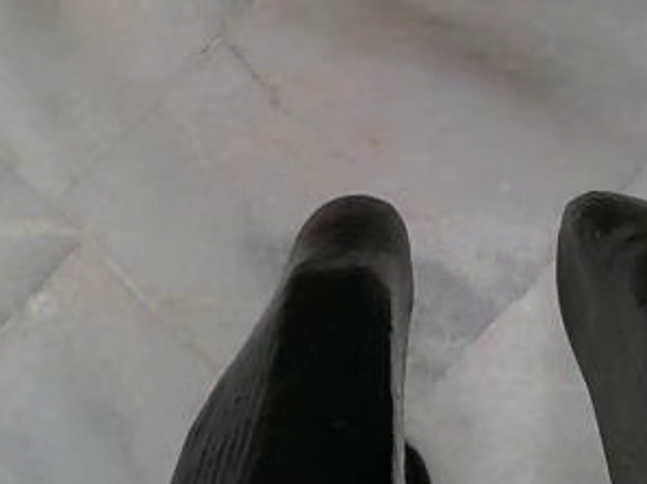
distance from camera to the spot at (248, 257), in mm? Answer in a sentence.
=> Relative to the camera, the spot at (248, 257) sits at a depth of 690 millimetres.
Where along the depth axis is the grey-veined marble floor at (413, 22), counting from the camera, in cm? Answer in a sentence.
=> The grey-veined marble floor at (413, 22) has a depth from the camera of 70.3 centimetres.
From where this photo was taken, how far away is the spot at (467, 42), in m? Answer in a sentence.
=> From the lens, the spot at (467, 42) is about 0.695 metres away.
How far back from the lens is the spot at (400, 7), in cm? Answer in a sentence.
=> The spot at (400, 7) sits 70.6 centimetres from the camera.
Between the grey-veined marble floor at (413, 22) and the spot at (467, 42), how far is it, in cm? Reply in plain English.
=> Straight-line distance, the spot at (467, 42) to the grey-veined marble floor at (413, 22): 4.8 centimetres.
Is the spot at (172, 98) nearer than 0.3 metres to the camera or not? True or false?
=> false
